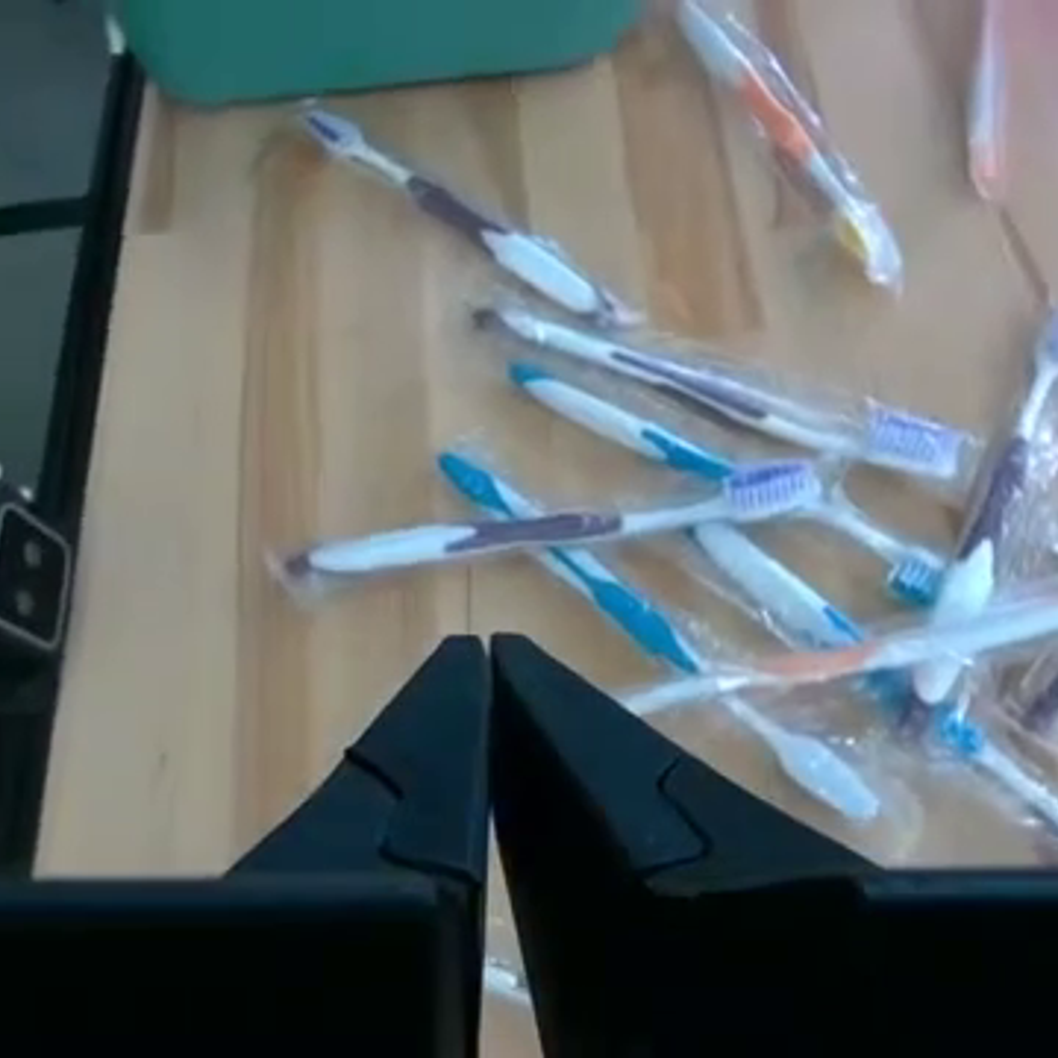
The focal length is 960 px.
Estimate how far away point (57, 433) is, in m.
0.396
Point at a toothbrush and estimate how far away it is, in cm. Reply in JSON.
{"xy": [524, 254], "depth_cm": 39.2}
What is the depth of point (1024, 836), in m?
0.277
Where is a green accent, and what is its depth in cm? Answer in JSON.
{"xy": [224, 48], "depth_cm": 42.9}
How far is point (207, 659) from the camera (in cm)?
34.5
